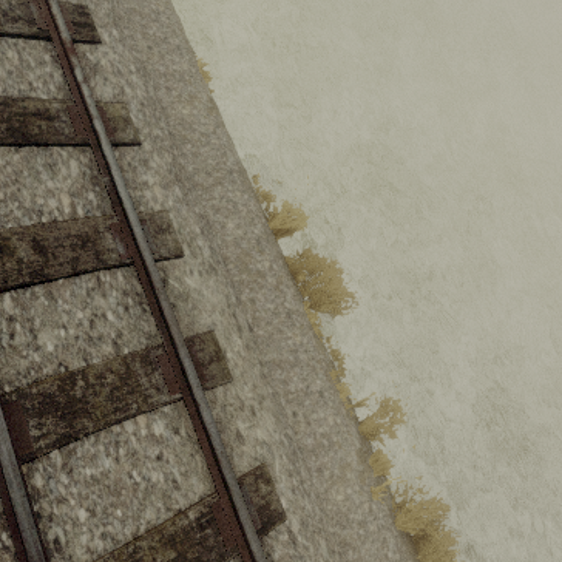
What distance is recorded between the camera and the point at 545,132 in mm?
15502

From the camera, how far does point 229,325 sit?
5363mm

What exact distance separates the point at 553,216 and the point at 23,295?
13252 millimetres

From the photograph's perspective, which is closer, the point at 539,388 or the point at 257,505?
the point at 257,505

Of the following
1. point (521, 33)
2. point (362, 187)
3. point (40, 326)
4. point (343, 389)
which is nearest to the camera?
point (40, 326)

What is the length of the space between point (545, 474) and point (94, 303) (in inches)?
320

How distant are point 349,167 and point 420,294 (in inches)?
109

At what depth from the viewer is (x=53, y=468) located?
4031mm

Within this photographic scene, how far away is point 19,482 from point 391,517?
13.1 feet

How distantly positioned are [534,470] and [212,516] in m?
6.55

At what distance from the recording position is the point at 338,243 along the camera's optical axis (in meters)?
8.35

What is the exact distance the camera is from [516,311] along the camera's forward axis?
10.3 metres

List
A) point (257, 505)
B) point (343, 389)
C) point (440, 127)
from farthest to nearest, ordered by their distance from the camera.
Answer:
point (440, 127)
point (343, 389)
point (257, 505)

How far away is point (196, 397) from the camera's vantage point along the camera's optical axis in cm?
461

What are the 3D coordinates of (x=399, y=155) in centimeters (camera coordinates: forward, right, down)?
(1051, 258, -275)

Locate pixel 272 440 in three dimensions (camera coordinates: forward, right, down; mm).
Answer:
(5109, -73, 1616)

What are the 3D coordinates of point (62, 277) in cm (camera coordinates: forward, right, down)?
(457, -196, -5)

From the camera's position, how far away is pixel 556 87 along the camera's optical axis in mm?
18015

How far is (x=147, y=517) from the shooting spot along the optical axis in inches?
167

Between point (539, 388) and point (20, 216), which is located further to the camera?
point (539, 388)

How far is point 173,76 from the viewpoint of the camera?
6516 mm

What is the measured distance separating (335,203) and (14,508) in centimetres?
660
